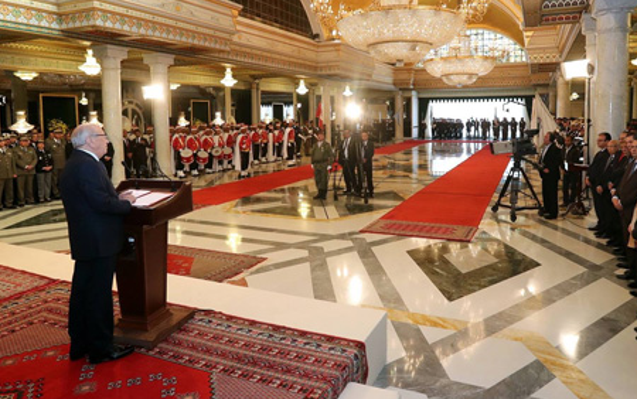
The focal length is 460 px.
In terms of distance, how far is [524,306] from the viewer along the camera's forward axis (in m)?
3.92

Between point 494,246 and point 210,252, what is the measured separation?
3.47 metres

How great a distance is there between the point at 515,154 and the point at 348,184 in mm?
3530

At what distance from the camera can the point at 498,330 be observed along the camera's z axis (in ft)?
11.5

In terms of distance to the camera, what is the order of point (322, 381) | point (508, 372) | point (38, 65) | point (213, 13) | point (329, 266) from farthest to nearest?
point (38, 65) > point (213, 13) > point (329, 266) > point (508, 372) > point (322, 381)

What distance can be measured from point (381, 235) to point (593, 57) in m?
4.33

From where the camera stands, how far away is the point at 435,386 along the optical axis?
2840 mm

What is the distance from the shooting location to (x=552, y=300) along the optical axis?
401 cm

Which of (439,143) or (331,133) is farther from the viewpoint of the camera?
(439,143)

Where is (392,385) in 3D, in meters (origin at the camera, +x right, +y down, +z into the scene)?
(0.46, 1.13, 2.88)

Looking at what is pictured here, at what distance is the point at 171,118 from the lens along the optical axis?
17.6 metres

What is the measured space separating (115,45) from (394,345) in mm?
8373

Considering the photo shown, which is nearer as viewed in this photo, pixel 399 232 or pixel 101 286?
pixel 101 286

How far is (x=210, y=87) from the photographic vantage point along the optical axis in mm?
19178

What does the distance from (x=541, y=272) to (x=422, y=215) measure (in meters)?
2.81

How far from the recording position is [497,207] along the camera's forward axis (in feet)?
24.6

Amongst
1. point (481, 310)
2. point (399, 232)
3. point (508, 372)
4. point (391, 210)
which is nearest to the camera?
point (508, 372)

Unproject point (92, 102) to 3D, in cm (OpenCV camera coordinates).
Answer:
(-757, -330, 1577)

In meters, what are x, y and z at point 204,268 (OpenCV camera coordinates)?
(-1.20, 0.72, 5.05)

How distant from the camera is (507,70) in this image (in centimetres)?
2312

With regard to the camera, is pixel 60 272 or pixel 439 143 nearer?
pixel 60 272

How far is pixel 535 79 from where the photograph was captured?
72.5ft

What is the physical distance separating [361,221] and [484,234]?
6.08 feet
